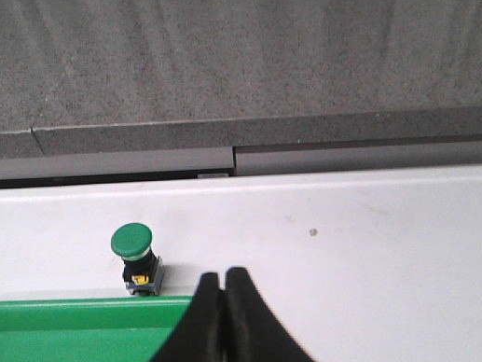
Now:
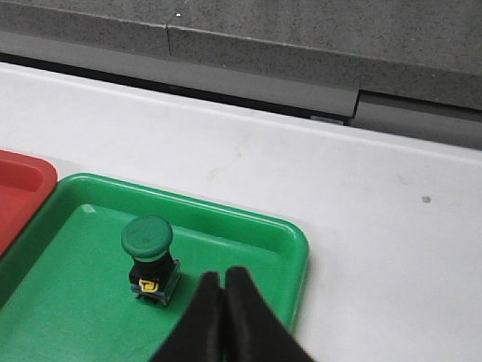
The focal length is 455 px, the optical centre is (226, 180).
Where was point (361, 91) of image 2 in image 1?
[234, 147]
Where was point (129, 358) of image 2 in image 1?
out of view
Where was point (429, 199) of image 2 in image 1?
[315, 231]
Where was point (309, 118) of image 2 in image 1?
[197, 177]
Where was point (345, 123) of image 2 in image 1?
[230, 174]
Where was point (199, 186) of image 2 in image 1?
[102, 279]
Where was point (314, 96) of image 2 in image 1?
[194, 158]
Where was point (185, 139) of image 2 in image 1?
[80, 232]
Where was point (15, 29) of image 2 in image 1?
out of view
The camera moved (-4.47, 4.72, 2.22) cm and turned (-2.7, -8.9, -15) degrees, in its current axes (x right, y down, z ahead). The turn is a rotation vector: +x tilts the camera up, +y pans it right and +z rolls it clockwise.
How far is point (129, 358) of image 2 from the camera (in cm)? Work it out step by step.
In image 1: out of view, so can't triangulate
Estimated depth ≈ 35.0 cm
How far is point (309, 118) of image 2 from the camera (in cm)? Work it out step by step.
In image 1: (197, 177)
Lens distortion: small
Without the rotation = (197, 177) rotated by (2.7, 8.9, 15) degrees = (272, 158)
Parallax in y = 158 − 118 = 40 px
Pixels from centre = 158 − 180 = -22 px
Depth = (focal length × move down − pixels from centre × move ahead) / parallax = (455 × 4.72 − (-22) × 2.22) / 40 = (2147.6 − (-48.84)) / 40 = 2196.44 / 40 = 54.9 cm
